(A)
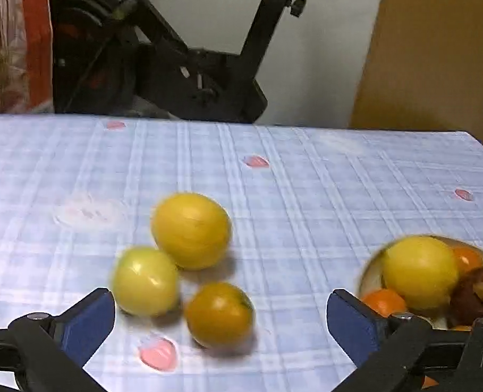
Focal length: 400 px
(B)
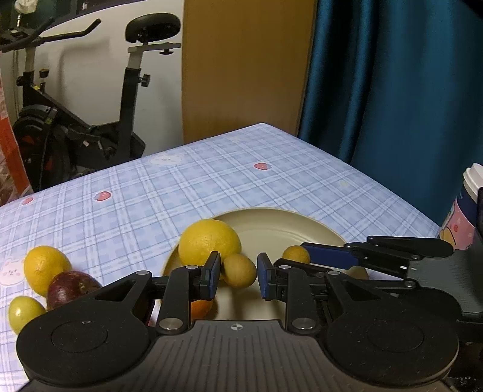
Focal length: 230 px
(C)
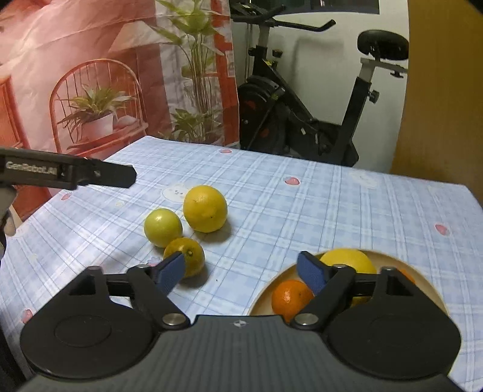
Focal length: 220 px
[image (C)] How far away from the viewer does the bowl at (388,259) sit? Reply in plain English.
The z-distance from the camera to the bowl at (388,259) is 7.4 inches.
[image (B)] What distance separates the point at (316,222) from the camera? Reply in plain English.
From where the picture was taken, the point at (316,222) is about 9.5 inches away.
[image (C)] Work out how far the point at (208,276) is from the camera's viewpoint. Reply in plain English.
The picture puts the point at (208,276) at a depth of 9.0 inches.
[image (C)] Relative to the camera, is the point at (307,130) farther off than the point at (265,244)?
Yes
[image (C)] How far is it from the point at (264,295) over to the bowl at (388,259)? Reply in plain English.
The estimated distance from the bowl at (388,259) to the point at (264,295) is 5.2 inches.
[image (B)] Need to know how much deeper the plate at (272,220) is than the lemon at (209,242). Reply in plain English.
Depth-wise, the plate at (272,220) exceeds the lemon at (209,242) by 3.2 inches.
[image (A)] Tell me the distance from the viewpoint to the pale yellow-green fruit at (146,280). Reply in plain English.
The distance between the camera and the pale yellow-green fruit at (146,280) comes out to 9.6 inches.
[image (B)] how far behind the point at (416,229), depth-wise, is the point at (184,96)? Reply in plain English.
From the viewpoint, the point at (184,96) is farther than the point at (416,229) by approximately 8.9 inches.
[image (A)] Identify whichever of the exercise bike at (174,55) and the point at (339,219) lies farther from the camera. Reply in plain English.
Measured from the camera, the farther of the exercise bike at (174,55) and the point at (339,219) is the exercise bike at (174,55).
